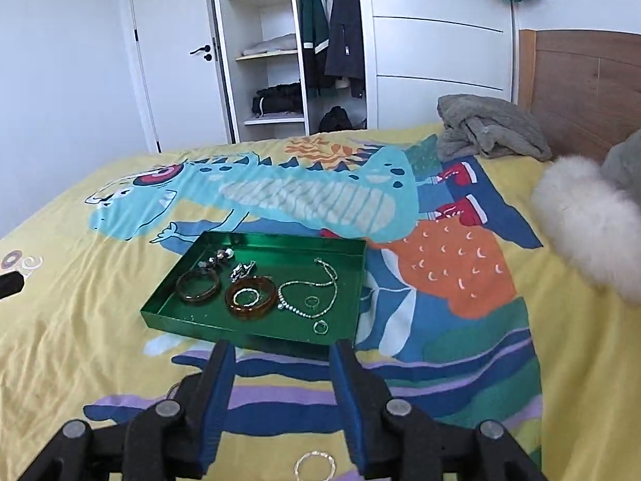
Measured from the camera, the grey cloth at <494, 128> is 23.3 in away.
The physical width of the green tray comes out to 12.2 in.
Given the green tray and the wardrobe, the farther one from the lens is the wardrobe.
